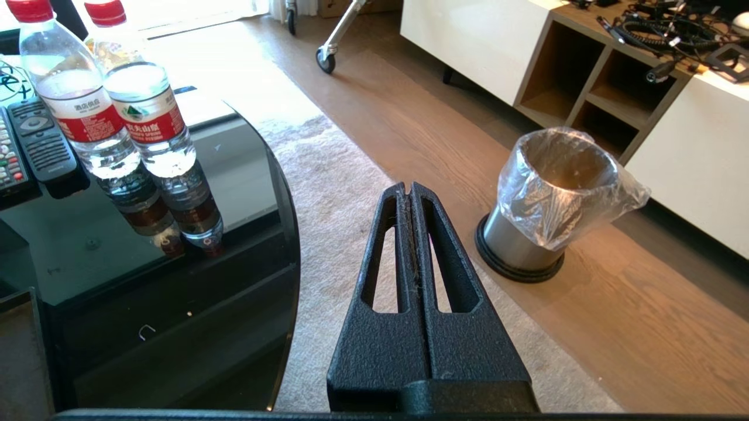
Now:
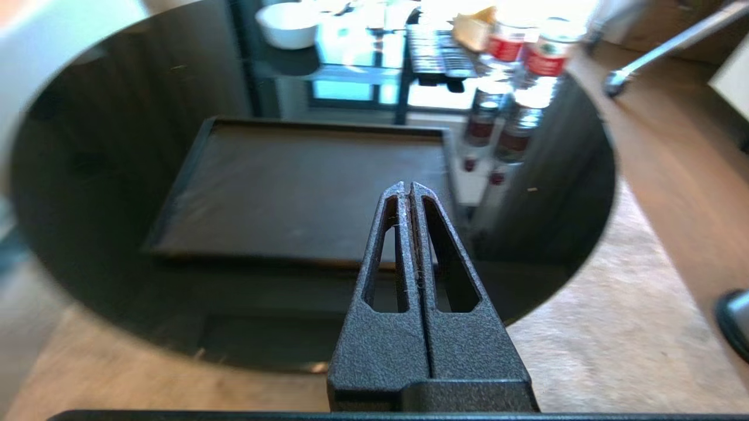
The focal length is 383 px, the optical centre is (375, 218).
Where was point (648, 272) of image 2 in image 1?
hidden
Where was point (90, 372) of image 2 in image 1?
out of view
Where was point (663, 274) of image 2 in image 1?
hidden
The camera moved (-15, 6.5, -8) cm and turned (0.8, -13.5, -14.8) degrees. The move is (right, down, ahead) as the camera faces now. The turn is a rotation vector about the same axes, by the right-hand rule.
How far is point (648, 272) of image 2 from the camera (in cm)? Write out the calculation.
Match in image 1: hidden, so can't triangulate
Estimated depth ≈ 104.3 cm
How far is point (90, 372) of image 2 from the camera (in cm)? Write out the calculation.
Match in image 1: out of view, so can't triangulate
Estimated depth ≈ 60.6 cm
